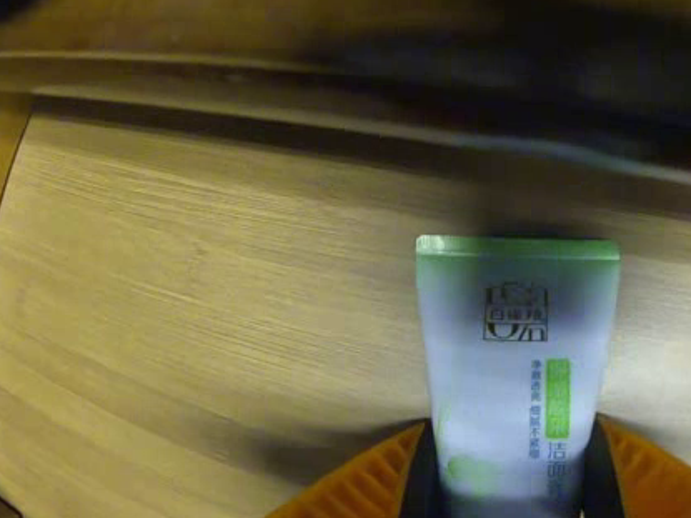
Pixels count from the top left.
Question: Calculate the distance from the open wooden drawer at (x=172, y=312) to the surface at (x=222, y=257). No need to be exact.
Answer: 3 cm.

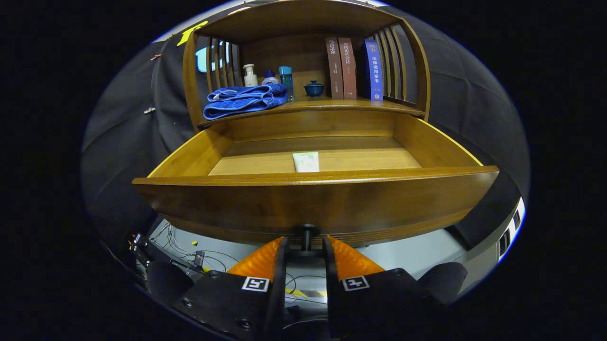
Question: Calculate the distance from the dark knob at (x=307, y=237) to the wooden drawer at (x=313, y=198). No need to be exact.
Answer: 4 cm.

